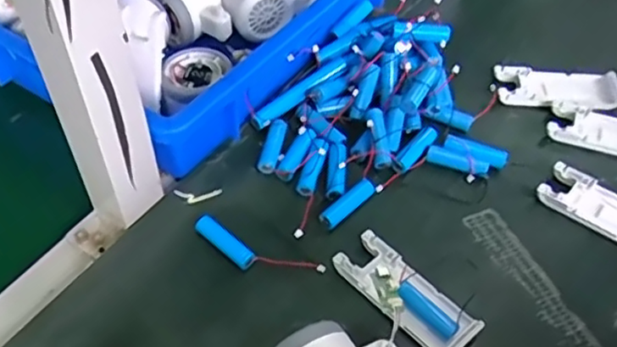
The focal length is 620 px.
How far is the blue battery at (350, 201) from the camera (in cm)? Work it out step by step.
Endpoints: (323, 224), (371, 183)
Physical span ≈ 4.8 cm
Span in pixels = sqrt((371 - 323)^2 + (224 - 183)^2) = 63 px
Distance = focal length * physical span / span in pixels = 620 * 4.8 / 63 = 47.2 cm
